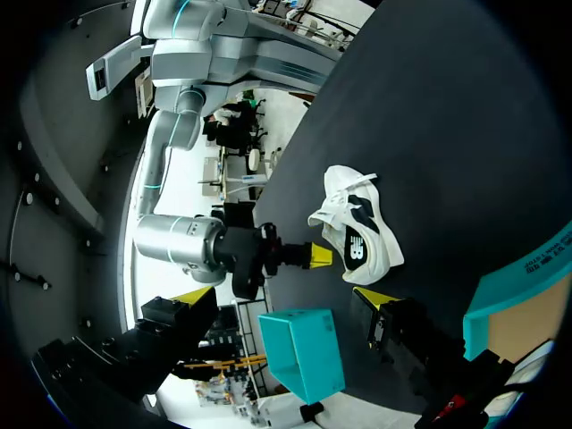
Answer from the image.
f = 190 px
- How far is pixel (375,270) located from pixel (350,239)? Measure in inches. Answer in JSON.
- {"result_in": 3.1}
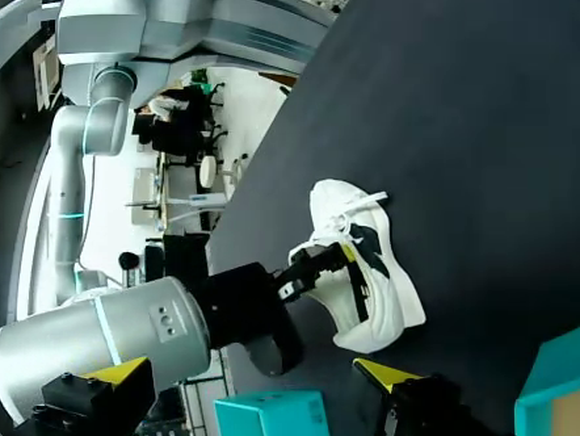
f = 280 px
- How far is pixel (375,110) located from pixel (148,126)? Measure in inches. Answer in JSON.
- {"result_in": 132.8}
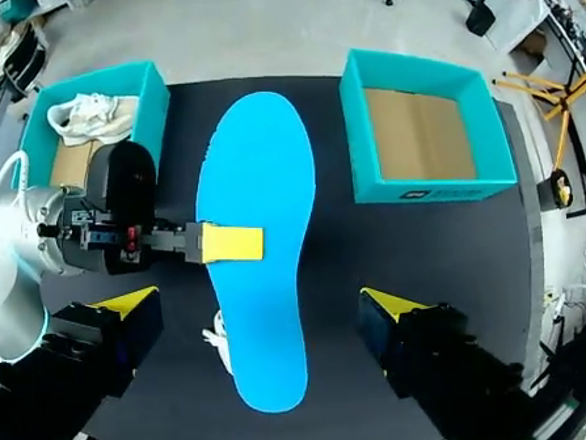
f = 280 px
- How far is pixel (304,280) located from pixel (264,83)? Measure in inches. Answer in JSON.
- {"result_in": 18.4}
